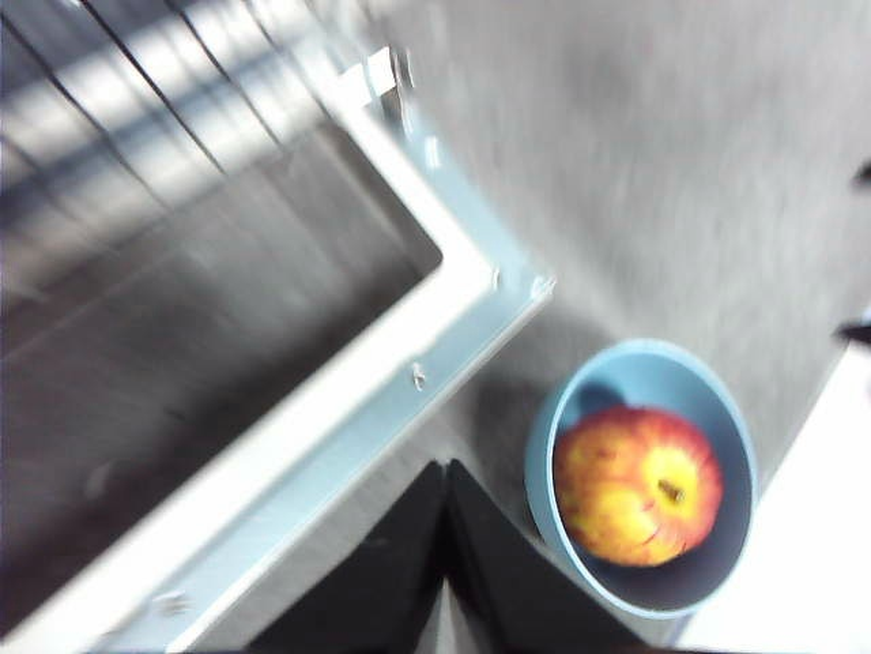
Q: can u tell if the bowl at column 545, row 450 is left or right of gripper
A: Right.
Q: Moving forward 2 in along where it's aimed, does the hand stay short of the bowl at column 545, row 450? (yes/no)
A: Yes.
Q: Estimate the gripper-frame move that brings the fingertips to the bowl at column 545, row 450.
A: 1.7 in to the right, 2.9 in down, 5.1 in forward.
